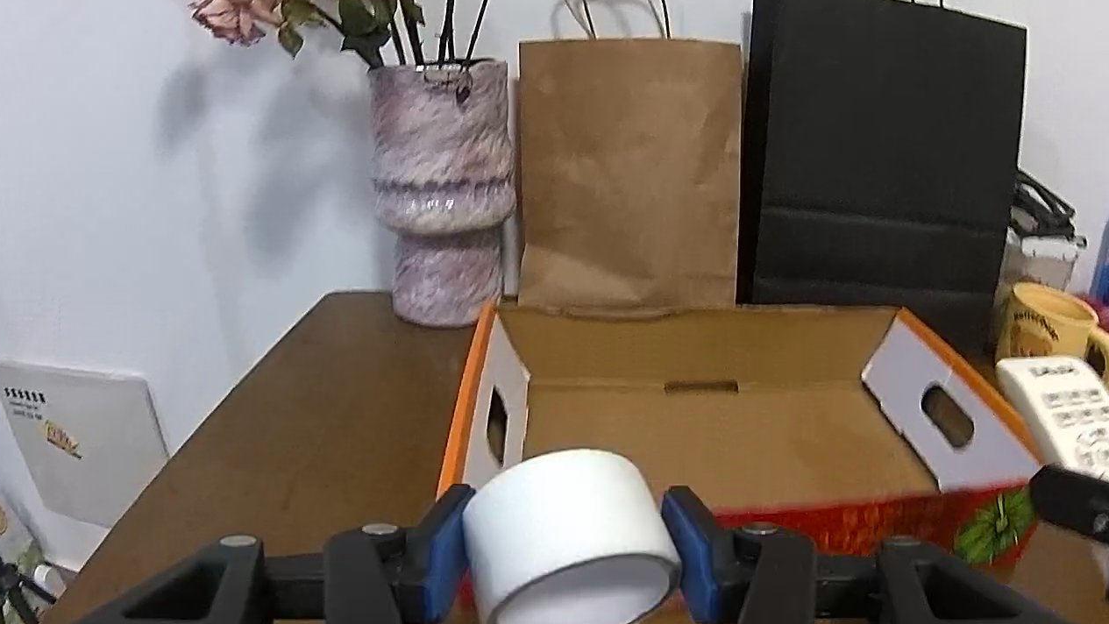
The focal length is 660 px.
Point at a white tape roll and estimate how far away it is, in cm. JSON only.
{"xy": [568, 542], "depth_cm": 11.1}
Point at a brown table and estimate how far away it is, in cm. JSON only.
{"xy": [297, 422], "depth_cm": 45.6}
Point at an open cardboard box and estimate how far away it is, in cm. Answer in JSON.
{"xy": [714, 429], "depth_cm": 45.6}
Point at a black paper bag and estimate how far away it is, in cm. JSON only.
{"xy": [884, 148], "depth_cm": 50.8}
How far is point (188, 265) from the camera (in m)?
0.728
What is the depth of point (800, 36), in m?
0.482
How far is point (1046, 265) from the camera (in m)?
0.536
